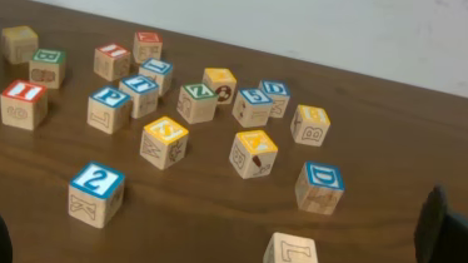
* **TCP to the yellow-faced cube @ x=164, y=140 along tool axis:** 8.9 in
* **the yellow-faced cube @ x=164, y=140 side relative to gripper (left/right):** left
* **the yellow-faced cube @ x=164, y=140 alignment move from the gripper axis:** 1.5 in to the left, 4.0 in down
